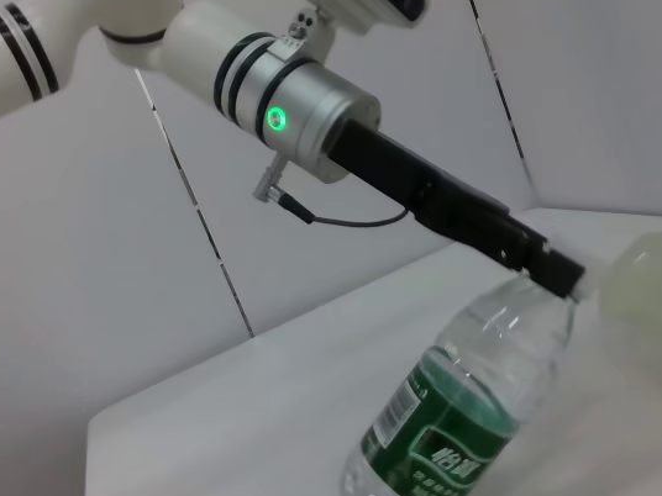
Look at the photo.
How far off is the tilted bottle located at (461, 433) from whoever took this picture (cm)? 36.5 centimeters
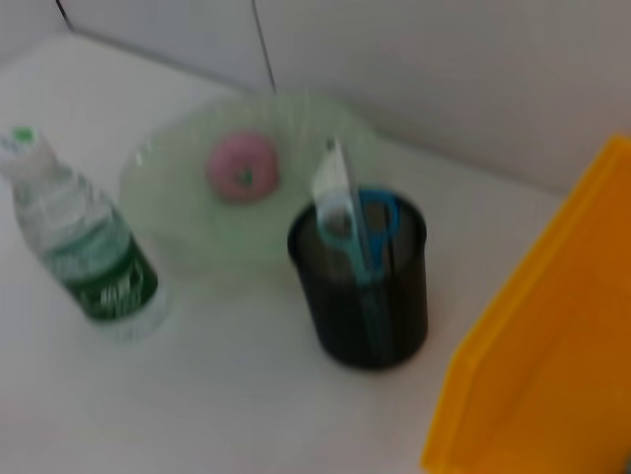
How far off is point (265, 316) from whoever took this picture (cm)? 44.8 centimeters
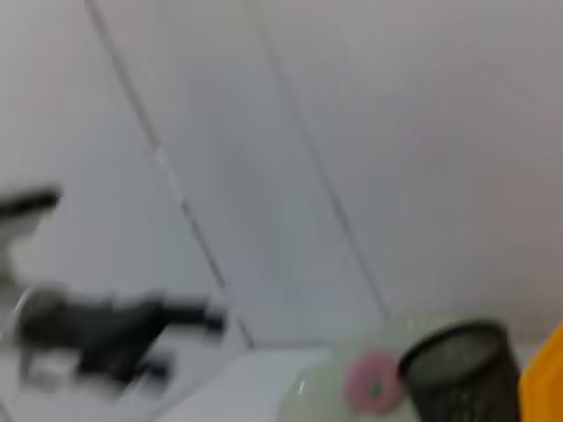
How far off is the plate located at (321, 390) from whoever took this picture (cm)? 57.7 centimeters
